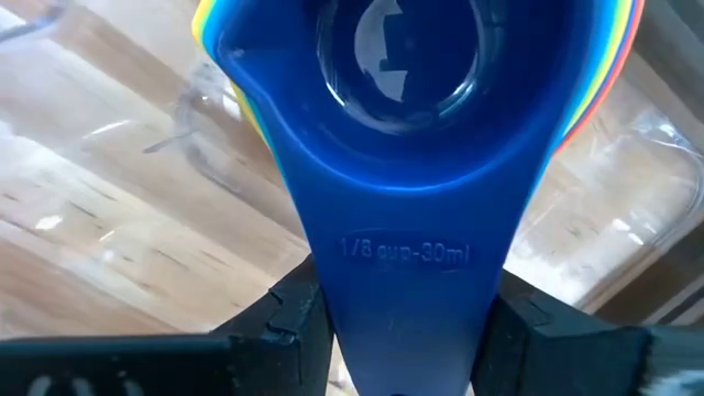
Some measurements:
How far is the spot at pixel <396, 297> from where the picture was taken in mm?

approx. 71 millimetres

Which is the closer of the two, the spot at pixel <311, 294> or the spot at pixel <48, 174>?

the spot at pixel <311, 294>

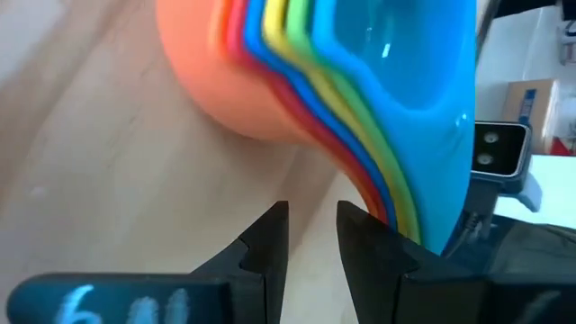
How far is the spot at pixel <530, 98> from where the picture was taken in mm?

approx. 2893 millimetres

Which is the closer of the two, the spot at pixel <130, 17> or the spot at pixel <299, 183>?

the spot at pixel <130, 17>

